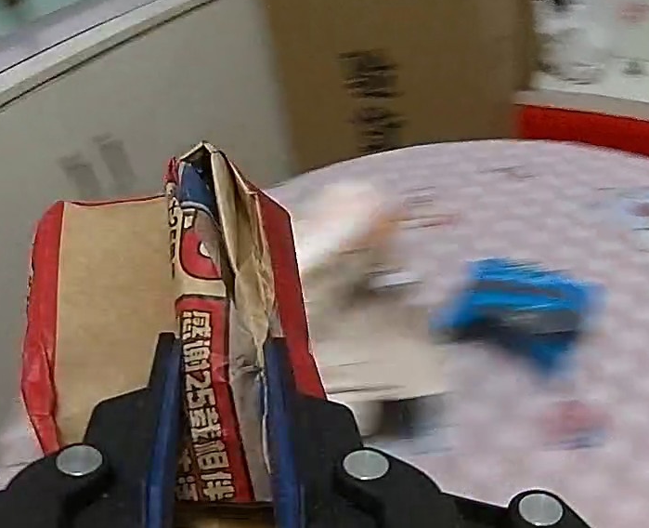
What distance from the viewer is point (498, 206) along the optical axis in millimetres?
415

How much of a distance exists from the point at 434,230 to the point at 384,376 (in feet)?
0.592

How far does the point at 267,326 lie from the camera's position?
12.6 cm

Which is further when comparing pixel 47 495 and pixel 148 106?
pixel 148 106

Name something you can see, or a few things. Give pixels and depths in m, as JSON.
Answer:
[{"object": "cardboard box", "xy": [397, 39], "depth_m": 0.998}, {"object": "blue packet", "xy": [518, 309], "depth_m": 0.291}]

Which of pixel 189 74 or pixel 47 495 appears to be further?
pixel 189 74

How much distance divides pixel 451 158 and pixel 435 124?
634mm

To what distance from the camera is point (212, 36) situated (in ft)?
3.269

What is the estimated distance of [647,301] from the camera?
0.314 m

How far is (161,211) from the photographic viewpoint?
152 mm

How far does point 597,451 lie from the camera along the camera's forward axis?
24.6 cm

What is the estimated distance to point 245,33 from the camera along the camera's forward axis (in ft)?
3.538

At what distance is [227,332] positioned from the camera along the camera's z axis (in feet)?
0.385

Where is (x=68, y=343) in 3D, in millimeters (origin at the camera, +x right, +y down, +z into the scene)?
(-56, 18, 117)

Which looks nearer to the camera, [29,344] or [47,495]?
[47,495]

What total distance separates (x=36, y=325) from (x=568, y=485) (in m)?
0.232

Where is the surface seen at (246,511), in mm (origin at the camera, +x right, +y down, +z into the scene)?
(-14, 50, 108)

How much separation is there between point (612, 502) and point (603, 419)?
4.8 centimetres
